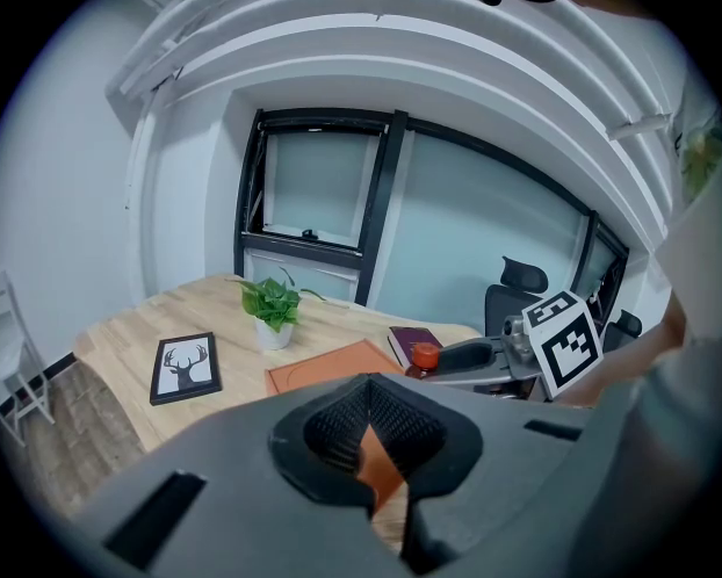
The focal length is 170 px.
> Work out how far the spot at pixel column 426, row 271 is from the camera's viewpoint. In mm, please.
1076 mm.
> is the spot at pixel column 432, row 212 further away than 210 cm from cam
No.
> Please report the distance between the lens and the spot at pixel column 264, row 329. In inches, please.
15.4 in.
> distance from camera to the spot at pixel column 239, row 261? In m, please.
1.116 m.
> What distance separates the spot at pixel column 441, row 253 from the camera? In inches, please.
40.5 in.
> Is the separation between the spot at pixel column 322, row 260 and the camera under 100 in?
Yes.
